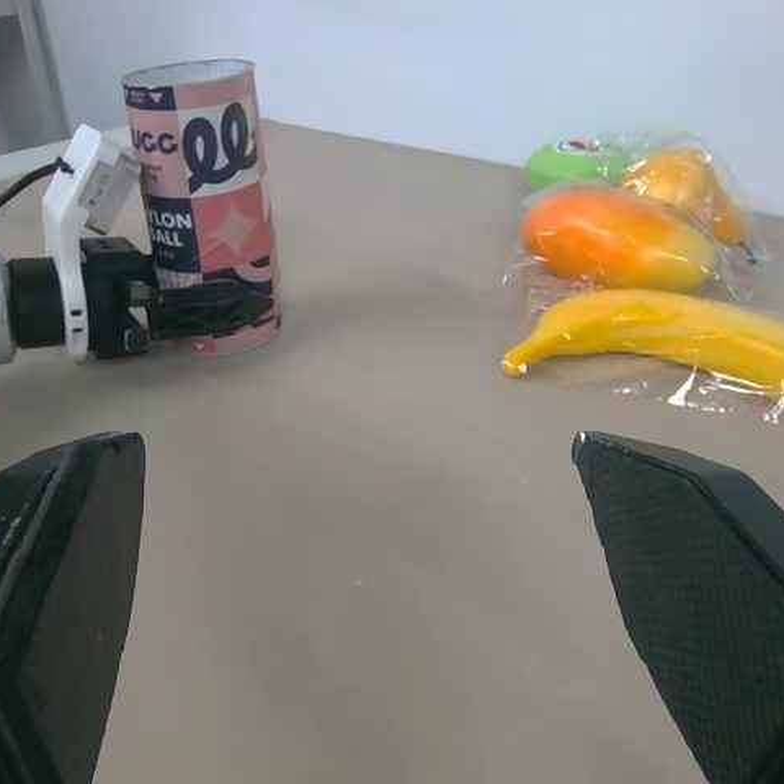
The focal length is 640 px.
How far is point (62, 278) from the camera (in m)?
0.32
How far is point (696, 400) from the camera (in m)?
0.31
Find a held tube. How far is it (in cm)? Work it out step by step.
Pixel: (201, 204)
Edges: (145, 213), (267, 198)
Size in the image = √((267 - 145)² + (213 - 198)²) = 123 px
True size ≈ 6.7 cm
Distance from the camera = focal length · true size / size in the image = 640 · 6.7 / 123 = 34.9 cm
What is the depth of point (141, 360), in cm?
36.9
